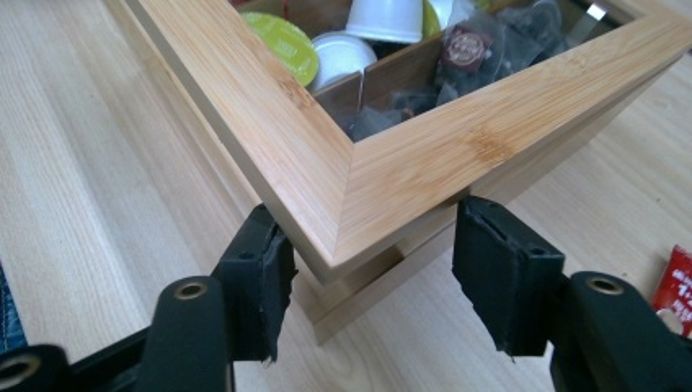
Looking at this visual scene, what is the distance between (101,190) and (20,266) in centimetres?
5.4

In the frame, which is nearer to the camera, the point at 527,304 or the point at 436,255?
the point at 527,304

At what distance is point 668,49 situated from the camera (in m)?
0.16

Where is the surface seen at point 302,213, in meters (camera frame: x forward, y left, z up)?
(0.077, 0.009, -0.004)

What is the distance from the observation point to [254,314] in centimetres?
7.1

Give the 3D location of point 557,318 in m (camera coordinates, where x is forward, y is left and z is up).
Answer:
(0.070, -0.042, -0.024)

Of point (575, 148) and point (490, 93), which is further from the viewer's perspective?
point (575, 148)

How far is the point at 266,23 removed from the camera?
18.0 centimetres

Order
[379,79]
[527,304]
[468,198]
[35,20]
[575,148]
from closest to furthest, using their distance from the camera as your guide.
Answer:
[527,304] → [468,198] → [379,79] → [575,148] → [35,20]

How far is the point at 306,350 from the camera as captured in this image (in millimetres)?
175

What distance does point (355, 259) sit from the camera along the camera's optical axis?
75 millimetres

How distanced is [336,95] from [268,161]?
8.8cm

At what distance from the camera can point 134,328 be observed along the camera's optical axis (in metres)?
0.17

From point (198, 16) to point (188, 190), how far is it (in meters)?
0.13

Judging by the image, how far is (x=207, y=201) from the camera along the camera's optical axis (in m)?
0.21

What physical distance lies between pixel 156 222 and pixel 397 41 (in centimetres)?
17.0

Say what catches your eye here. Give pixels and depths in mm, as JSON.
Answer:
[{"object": "lid", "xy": [343, 202], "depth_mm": 79}]

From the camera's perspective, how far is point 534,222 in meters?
0.21
